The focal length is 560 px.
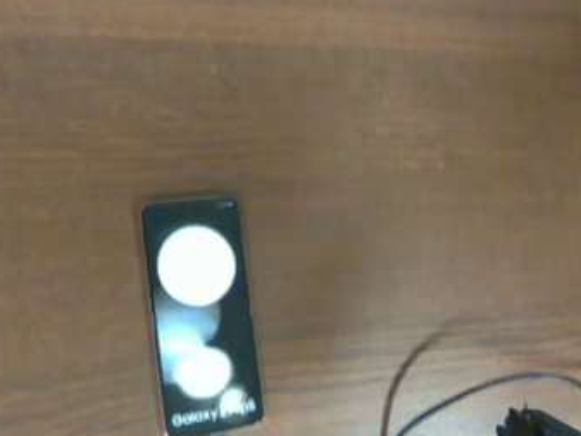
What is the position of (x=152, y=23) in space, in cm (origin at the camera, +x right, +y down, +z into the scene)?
(-10.3, -14.5, 41.5)

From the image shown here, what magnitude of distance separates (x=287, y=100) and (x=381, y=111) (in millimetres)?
84

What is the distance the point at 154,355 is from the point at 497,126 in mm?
359

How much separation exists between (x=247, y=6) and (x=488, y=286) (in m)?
0.308

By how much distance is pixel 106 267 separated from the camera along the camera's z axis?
37.6 cm

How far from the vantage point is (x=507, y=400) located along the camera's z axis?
480 mm

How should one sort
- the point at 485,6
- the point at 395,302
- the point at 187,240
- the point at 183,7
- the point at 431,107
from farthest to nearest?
the point at 485,6 → the point at 431,107 → the point at 395,302 → the point at 183,7 → the point at 187,240

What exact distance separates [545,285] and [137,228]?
1.185ft

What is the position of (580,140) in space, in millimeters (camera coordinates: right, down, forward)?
(275, -73, 553)

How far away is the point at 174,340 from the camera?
380 mm

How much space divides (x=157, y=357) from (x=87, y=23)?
9.57 inches

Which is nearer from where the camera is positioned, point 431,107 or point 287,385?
point 287,385

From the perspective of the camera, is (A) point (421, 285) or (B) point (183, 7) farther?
(A) point (421, 285)

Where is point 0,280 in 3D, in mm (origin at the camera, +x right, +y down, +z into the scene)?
(-189, 40, 350)

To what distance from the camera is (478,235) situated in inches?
19.43

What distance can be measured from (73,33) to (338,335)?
0.969ft

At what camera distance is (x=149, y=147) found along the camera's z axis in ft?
1.311

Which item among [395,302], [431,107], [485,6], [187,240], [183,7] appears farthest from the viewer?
[485,6]

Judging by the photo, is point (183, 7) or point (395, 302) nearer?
point (183, 7)

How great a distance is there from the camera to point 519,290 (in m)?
0.501

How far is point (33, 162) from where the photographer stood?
369 millimetres

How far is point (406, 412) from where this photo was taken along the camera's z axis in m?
0.443

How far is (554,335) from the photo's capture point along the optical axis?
50.9cm
